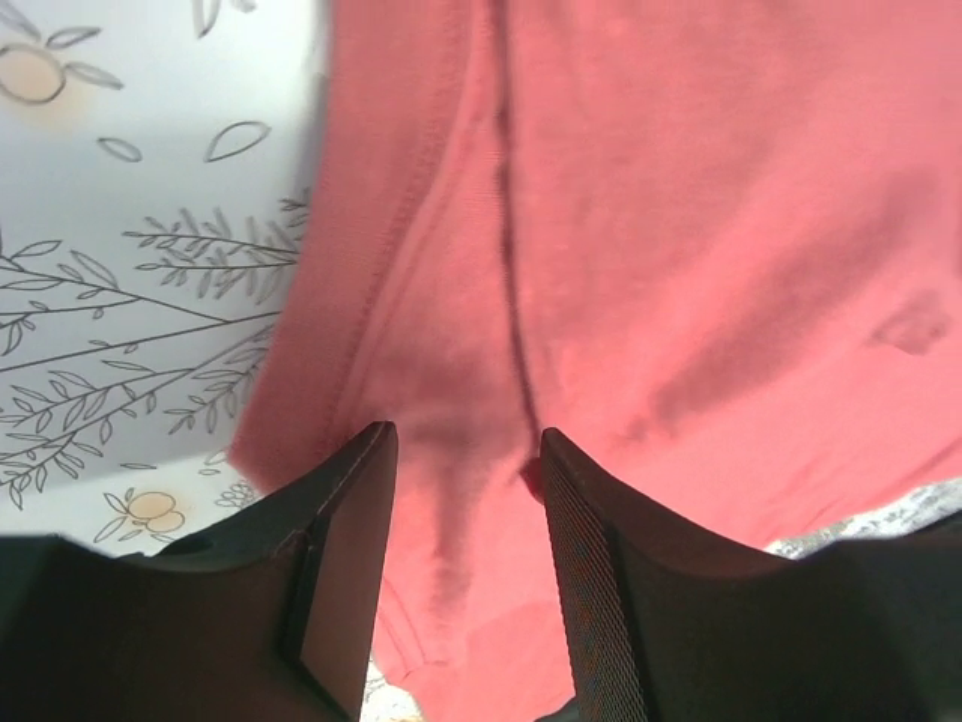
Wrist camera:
What's the approach distance from the fingertips to the pink cloth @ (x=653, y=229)?
Roughly 0.041m ahead of the tips.
How should I move, left or right, to get my gripper in line with the pink cloth?
Right!
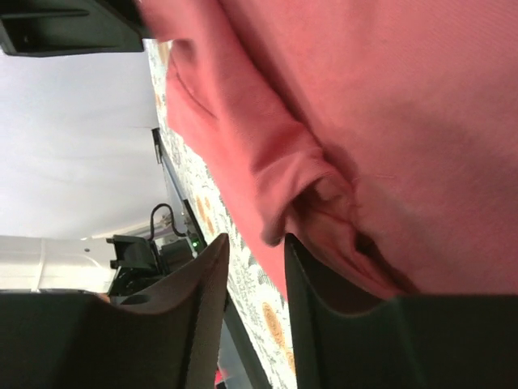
What's the approach distance from the fingertips to the pink cloth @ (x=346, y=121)?
Roughly 0.011m ahead of the tips.
How should I move, left or right, to get my gripper in line with the pink cloth?
Right!
